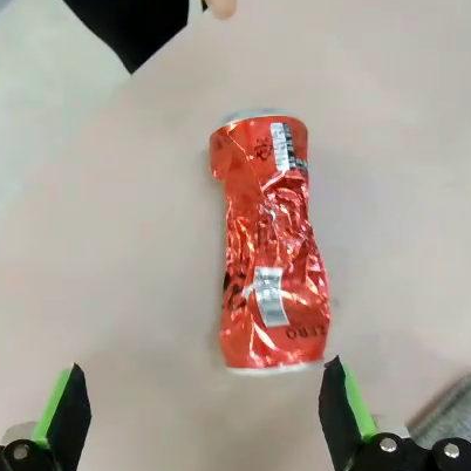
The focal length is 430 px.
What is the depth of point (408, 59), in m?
0.225
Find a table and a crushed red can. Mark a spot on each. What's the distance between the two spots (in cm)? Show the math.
Table: at (70, 316), depth: about 25.3 cm
Crushed red can: at (271, 247), depth: about 19.5 cm
Offset across the image: about 11.6 cm
Depth offset = 25.3 - 19.5 = 5.8 cm
Distance = sqrt(offset across the image^2 + depth offset^2) = sqrt(11.6^2 + 5.8^2) = 13.0 cm
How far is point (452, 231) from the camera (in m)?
0.218
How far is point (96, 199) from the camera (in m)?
0.252
